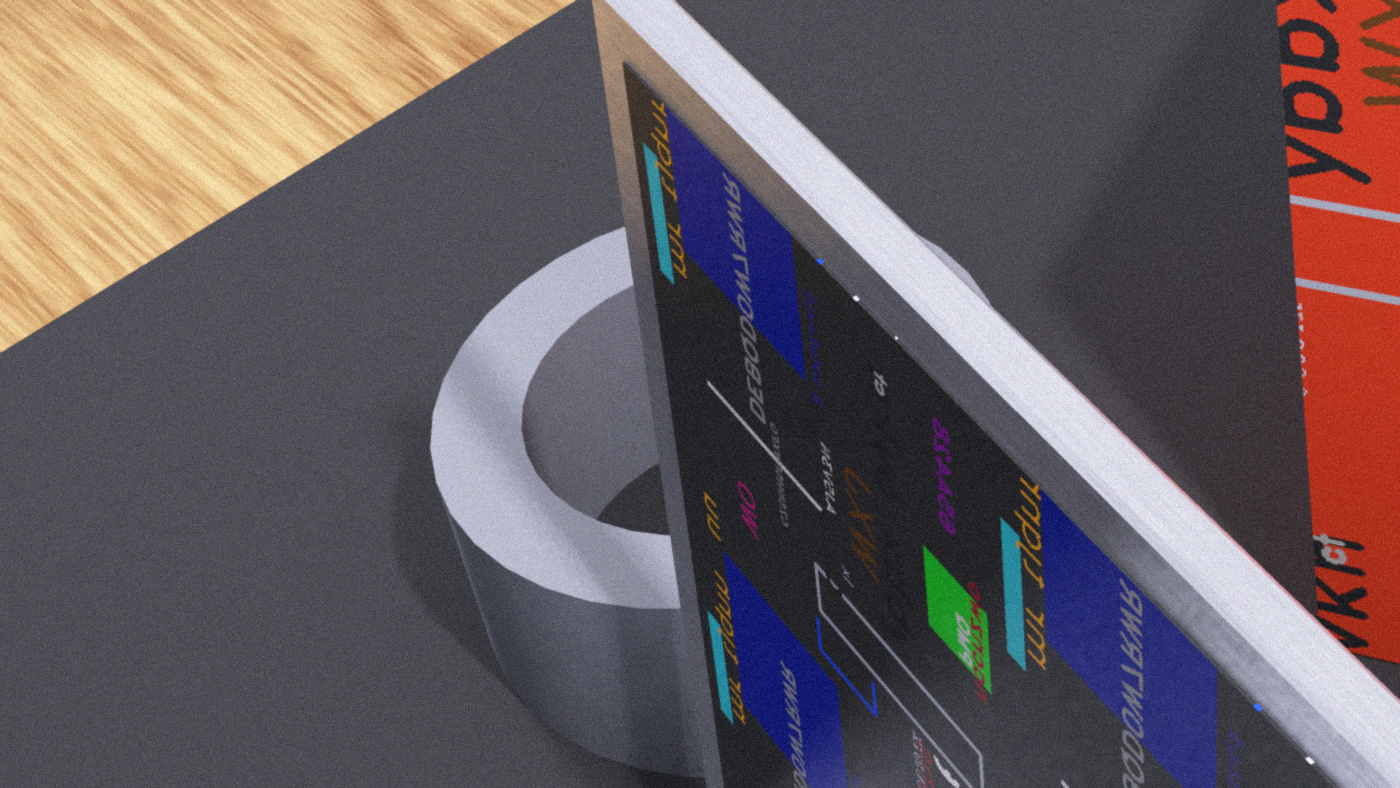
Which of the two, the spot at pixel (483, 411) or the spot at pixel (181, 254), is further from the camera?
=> spot at pixel (181, 254)
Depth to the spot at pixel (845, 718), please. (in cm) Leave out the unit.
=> 46.9
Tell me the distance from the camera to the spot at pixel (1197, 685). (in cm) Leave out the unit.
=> 35.1
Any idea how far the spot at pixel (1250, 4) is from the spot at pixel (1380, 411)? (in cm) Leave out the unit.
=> 21.7
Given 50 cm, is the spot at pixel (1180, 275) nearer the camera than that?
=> No
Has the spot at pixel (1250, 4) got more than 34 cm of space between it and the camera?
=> Yes
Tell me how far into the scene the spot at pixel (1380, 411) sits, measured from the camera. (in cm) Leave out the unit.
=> 54.0
